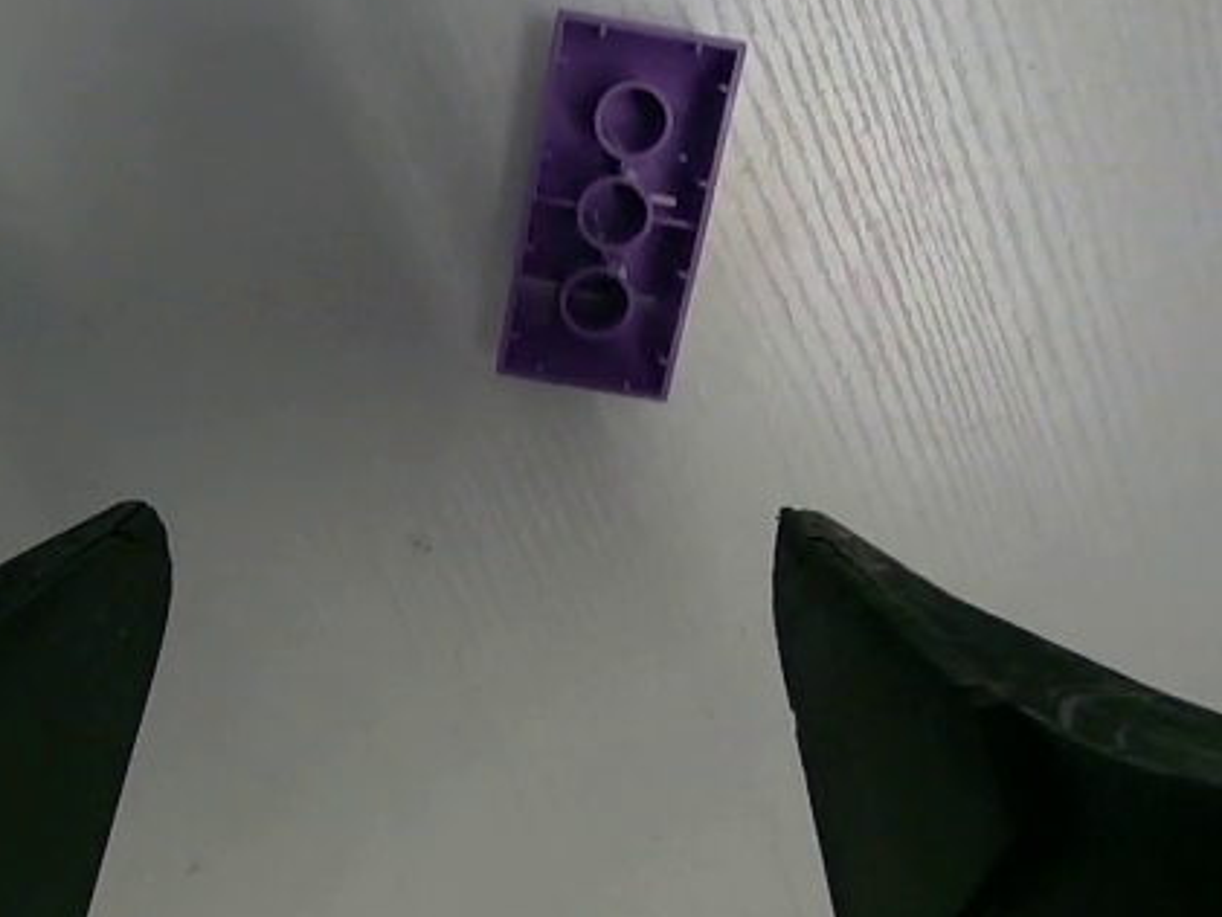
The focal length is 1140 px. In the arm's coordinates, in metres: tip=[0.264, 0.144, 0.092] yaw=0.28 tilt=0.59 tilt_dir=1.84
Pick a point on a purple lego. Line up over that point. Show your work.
Purple lego: at (640, 97)
Spot straight below the gripper: (480, 367)
Offset right in the image ≈ 0.028 m
Offset up in the image ≈ 0.053 m
Image right, in the arm's axes = (cos(yaw), sin(yaw)) = (cos(0.28), sin(0.28)) = (0.961, 0.276)
Image up, in the arm's axes = (-sin(yaw), cos(yaw)) = (-0.276, 0.961)
Move = offset right × image right + offset up × image up = 0.028 × (0.961, 0.276) + 0.053 × (-0.276, 0.961) = (0.012, 0.059) m
New position = tip + move = (0.264, 0.144) + (0.012, 0.059) = (0.276, 0.203) m
Distance to move = √(0.012² + 0.059²) = 0.060 m
Lined up already (within 0.02 m)? 0.060 ≥ 0.02, so no
